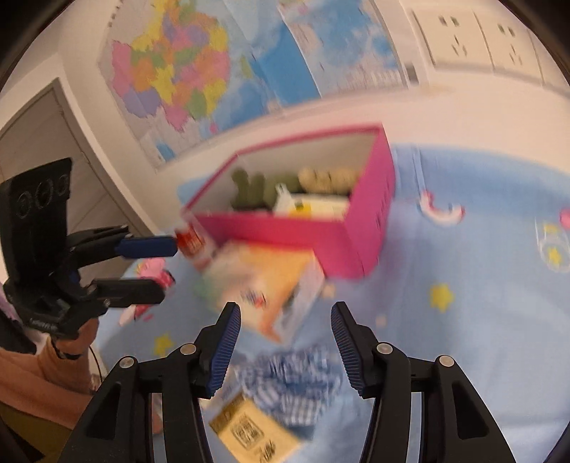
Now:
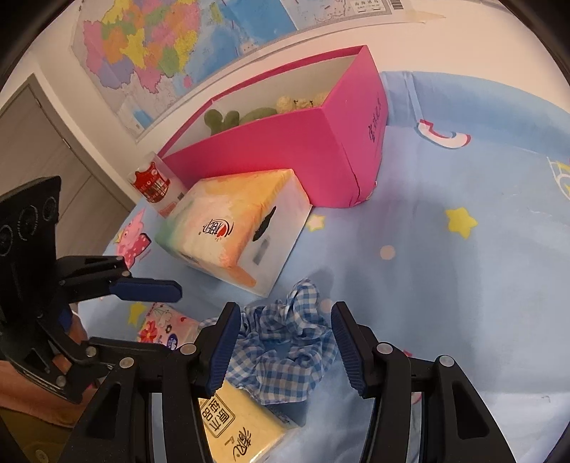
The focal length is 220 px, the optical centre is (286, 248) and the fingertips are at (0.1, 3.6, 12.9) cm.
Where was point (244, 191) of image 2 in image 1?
[274, 267]
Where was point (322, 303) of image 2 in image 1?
[331, 359]
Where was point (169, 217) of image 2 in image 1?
[205, 274]
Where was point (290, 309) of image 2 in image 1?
[307, 361]
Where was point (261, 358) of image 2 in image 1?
[285, 394]
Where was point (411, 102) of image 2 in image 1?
[416, 176]
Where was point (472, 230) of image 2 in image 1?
[448, 305]
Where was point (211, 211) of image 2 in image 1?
[246, 279]
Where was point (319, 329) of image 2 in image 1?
[327, 377]
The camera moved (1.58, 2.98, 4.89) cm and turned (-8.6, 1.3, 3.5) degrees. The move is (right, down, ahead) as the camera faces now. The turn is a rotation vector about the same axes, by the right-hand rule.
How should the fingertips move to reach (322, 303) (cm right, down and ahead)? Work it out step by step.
Same point in image 1: (331, 359)
Lens distortion: too large to triangulate
Depth ≈ 13.7 cm
Right of the camera ≈ 2.3 cm
Down from the camera ≈ 3.6 cm
From the fingertips = (right, down, depth) - fingertips = (2.3, 3.6, 13.7) - (0.1, 3.6, 12.9) = (2.2, 0.0, 0.8) cm
Is that point where the fingertips would close? maybe
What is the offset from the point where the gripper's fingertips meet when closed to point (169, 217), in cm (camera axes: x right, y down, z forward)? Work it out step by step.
Same point in image 1: (205, 274)
Lens distortion: too large to triangulate
Depth ≈ 19.1 cm
Right of the camera ≈ -11.5 cm
Down from the camera ≈ -3.0 cm
From the fingertips = (right, down, depth) - fingertips = (-11.5, -3.0, 19.1) - (0.1, 3.6, 12.9) = (-11.6, -6.6, 6.2) cm
Is that point where the fingertips would close? no
